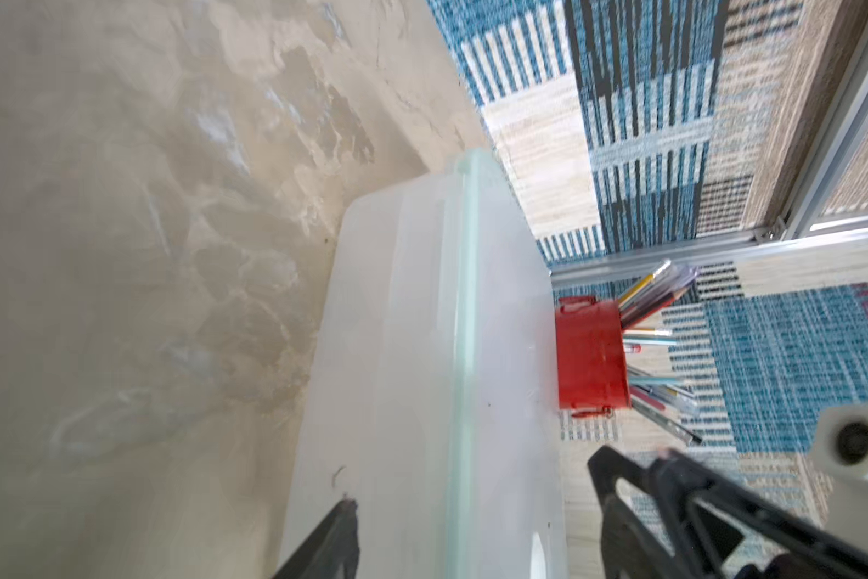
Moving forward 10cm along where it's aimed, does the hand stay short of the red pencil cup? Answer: Yes.
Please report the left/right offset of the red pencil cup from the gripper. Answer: 9.1cm right.
